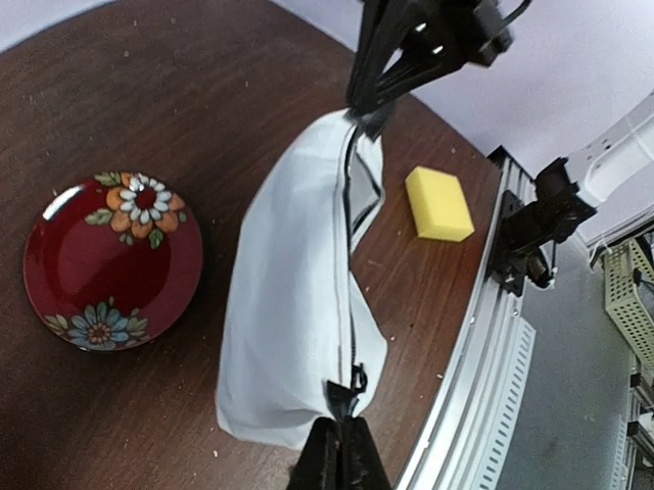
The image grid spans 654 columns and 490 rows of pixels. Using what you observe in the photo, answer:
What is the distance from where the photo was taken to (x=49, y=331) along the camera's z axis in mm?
201

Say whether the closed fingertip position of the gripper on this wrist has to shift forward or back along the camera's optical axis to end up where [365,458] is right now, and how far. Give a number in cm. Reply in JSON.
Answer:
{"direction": "back", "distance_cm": 2.4}

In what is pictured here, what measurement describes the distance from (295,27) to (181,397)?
1.893 ft

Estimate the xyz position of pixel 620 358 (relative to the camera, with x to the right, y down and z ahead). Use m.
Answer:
(0.588, 0.214, 0.523)

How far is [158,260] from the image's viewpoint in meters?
0.258

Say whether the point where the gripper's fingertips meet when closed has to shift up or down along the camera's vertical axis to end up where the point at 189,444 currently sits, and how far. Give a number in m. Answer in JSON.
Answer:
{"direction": "down", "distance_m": 0.090}

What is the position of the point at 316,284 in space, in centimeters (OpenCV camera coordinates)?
(-0.7, 1.0, 11.9)

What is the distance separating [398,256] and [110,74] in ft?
1.348

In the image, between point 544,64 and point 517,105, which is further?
point 517,105

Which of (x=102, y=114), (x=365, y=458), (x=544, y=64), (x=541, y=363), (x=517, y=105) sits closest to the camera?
(x=365, y=458)

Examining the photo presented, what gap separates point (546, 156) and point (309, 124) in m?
0.471

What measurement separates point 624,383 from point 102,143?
93.2 cm

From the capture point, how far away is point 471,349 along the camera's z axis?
14.36 inches

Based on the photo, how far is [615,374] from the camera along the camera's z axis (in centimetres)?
49.3

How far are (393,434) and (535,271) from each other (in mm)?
351

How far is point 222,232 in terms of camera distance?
301mm

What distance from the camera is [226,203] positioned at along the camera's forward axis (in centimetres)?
31.4

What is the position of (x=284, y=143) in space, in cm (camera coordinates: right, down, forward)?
(-5.9, -12.8, 37.7)

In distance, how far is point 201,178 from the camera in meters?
0.315

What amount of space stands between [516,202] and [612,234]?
283 millimetres

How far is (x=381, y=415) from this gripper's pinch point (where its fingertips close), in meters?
0.221

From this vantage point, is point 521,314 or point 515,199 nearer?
point 521,314

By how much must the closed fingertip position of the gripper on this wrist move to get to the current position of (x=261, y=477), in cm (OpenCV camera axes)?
(-6.0, 12.0, 13.3)

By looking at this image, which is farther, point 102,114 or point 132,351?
point 102,114

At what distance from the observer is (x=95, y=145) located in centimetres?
27.7

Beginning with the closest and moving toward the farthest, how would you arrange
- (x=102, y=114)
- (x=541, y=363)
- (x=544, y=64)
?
1. (x=102, y=114)
2. (x=541, y=363)
3. (x=544, y=64)

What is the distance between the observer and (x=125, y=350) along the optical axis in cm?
22.4
